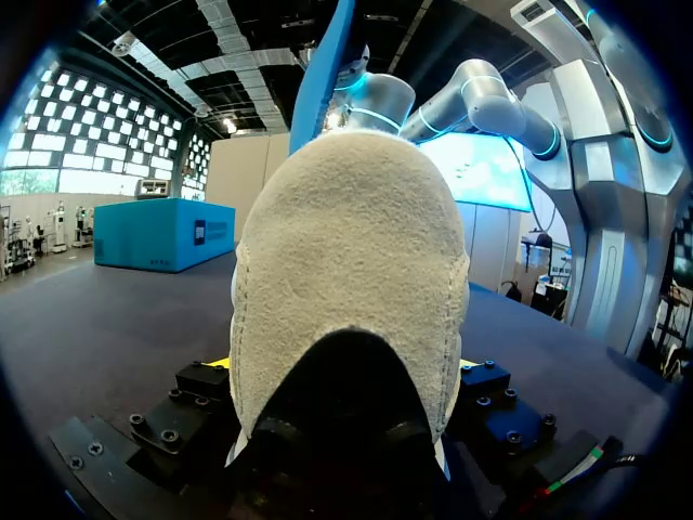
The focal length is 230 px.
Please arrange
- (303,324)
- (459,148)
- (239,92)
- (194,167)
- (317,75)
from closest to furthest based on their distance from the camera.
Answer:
(303,324) → (317,75) → (459,148) → (239,92) → (194,167)

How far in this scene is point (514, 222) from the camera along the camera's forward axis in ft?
7.645

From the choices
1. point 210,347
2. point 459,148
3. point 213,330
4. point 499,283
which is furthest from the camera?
point 499,283

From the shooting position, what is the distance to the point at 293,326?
6.4 cm

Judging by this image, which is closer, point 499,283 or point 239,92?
point 499,283

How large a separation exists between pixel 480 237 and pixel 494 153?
3.486 feet

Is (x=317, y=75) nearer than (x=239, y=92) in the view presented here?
Yes

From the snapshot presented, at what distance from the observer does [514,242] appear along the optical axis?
2.368m

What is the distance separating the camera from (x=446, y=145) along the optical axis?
66.80 inches

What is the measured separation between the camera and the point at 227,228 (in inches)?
24.26

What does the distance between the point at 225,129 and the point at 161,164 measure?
7.046 feet

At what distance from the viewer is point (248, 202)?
7.690ft

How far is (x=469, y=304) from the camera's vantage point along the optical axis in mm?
327

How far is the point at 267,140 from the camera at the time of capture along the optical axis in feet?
7.315

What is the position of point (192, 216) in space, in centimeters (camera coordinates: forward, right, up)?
(38.8, -31.4, 10.1)

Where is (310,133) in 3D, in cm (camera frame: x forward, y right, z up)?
(12.6, -2.2, 8.2)

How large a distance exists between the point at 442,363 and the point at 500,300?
0.394 meters

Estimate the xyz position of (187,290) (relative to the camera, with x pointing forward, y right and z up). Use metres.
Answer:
(0.272, -0.225, -0.037)

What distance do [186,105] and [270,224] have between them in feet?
23.730

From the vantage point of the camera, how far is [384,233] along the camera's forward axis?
67mm

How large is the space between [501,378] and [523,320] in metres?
0.272

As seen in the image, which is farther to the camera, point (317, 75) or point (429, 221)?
point (317, 75)

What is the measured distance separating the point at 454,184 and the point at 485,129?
5.002ft
